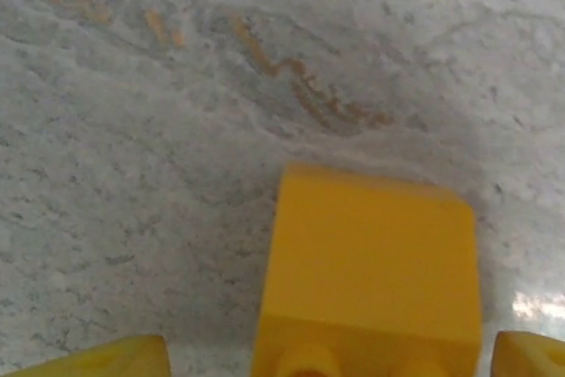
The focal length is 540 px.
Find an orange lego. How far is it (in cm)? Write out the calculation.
Pixel: (370, 339)
Opposite edges: (265, 288), (480, 322)
Apparent span = √((480 - 265)² + (322 - 288)²) = 218 px
Physical span ≈ 3.1 cm
Distance = focal length × physical span / apparent span = 540 × 3.1 / 218 = 7.7 cm
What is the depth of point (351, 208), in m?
0.086
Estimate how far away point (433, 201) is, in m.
0.090
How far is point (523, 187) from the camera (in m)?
0.101
